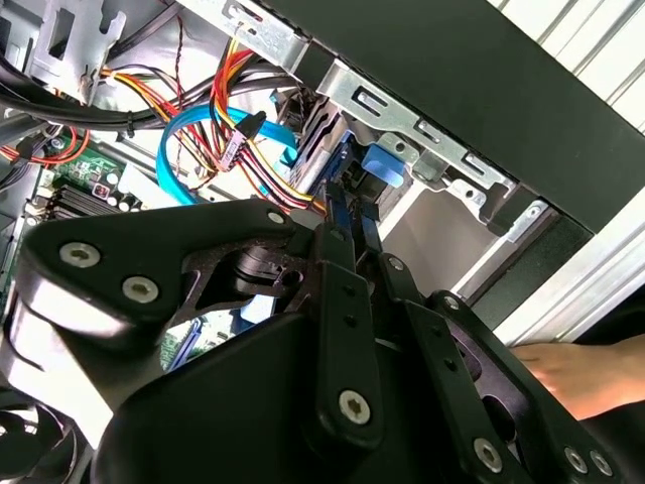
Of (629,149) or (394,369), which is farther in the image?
(629,149)

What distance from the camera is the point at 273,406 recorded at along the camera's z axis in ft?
0.219

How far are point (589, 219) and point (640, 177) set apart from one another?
0.071ft

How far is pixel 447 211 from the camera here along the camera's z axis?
24.3cm

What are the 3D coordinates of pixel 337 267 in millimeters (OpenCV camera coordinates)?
(4, 7, 99)

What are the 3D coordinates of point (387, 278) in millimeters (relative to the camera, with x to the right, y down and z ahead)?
(19, 11, 116)

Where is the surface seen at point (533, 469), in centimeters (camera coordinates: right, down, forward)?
(4.4, 4.8, 8.2)

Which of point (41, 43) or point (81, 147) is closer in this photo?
point (41, 43)

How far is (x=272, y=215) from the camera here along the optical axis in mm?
111

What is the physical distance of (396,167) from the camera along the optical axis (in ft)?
0.505

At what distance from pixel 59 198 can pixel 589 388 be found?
50.9cm

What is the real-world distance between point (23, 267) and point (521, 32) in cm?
14.1

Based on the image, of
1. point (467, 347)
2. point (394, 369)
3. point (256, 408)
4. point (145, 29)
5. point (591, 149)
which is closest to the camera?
point (256, 408)

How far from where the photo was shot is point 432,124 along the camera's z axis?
0.138 metres

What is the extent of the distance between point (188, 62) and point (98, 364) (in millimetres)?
258

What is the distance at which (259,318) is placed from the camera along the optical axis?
18.2cm

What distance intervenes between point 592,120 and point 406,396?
11.7cm

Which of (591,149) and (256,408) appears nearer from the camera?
(256,408)

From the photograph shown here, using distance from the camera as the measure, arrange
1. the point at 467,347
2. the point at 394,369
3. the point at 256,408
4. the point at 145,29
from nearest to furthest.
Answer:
1. the point at 256,408
2. the point at 394,369
3. the point at 467,347
4. the point at 145,29

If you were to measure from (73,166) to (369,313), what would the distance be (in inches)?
11.60

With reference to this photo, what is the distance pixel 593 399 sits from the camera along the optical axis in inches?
15.50

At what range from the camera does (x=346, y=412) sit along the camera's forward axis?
2.48 inches

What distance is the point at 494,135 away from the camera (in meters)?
0.136
